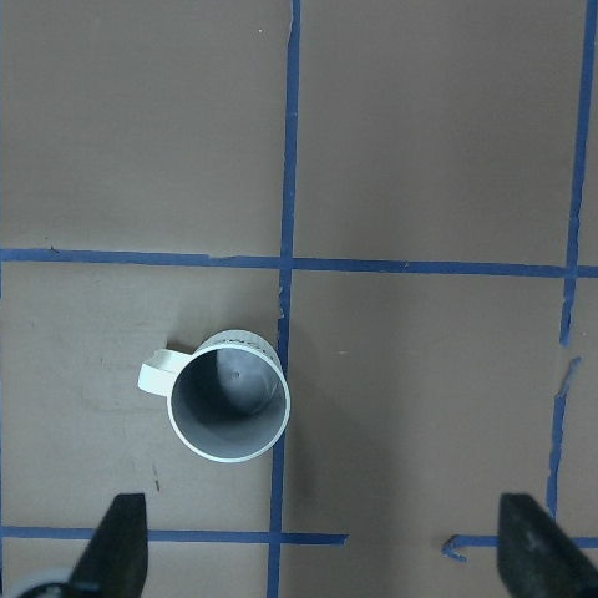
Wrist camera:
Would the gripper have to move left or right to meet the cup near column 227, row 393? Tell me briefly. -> For alignment with the cup near column 227, row 393, the direction of travel is left.
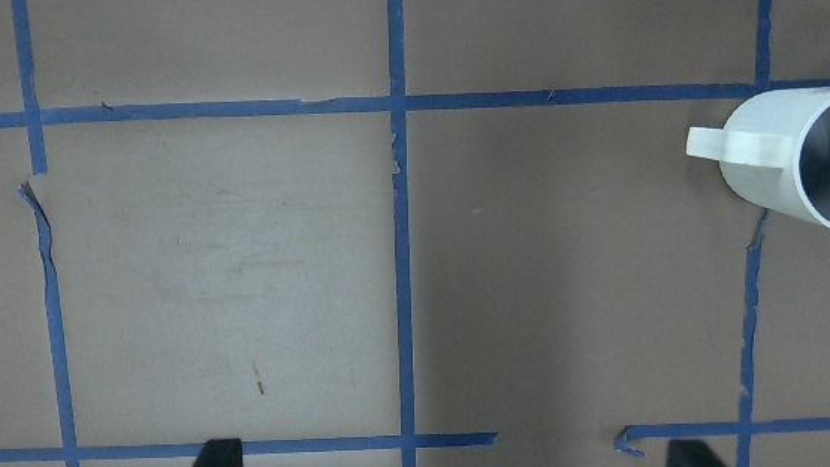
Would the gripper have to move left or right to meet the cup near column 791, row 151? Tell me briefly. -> For alignment with the cup near column 791, row 151, the direction of travel is right.
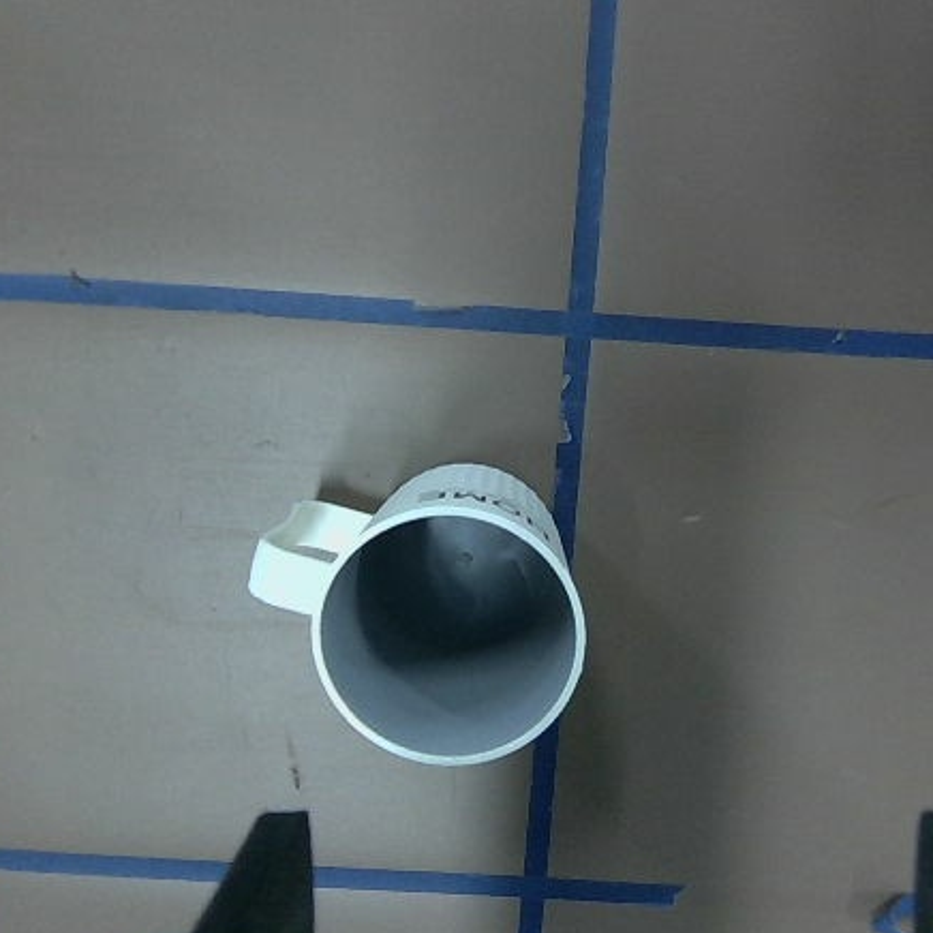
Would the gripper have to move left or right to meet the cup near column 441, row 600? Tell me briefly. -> For alignment with the cup near column 441, row 600, the direction of travel is left.
